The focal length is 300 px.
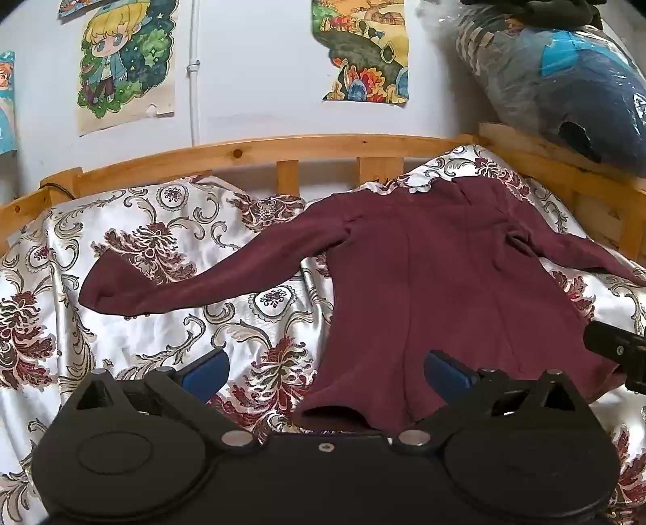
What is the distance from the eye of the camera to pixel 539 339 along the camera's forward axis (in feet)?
0.978

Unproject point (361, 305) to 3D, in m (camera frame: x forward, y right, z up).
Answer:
(0.378, 0.045, -0.033)

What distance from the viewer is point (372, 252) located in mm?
456

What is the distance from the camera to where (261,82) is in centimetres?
57.7

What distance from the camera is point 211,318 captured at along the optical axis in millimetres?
361

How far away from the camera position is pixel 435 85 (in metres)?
0.682

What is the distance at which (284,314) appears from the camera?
0.363 meters

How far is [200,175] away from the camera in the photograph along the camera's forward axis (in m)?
0.570

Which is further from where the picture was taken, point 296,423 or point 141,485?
point 296,423

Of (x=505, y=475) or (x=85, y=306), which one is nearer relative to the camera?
(x=505, y=475)

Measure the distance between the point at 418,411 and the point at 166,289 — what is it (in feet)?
1.095

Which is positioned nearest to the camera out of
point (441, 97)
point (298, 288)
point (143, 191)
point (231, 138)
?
point (298, 288)

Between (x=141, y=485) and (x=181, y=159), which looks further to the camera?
(x=181, y=159)

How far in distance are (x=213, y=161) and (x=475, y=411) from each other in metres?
0.639

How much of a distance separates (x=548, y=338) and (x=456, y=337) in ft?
0.414

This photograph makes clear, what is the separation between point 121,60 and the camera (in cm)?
43.4

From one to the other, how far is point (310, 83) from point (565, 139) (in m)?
0.582

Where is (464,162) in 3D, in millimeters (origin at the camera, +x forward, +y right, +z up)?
(592, 309, 260)

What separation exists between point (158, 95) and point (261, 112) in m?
0.251

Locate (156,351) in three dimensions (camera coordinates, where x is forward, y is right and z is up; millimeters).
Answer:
(298, -193, -82)

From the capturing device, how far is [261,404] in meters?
0.265

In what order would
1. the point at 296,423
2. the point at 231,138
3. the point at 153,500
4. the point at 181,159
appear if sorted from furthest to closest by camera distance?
the point at 231,138
the point at 181,159
the point at 296,423
the point at 153,500

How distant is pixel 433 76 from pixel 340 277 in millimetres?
674
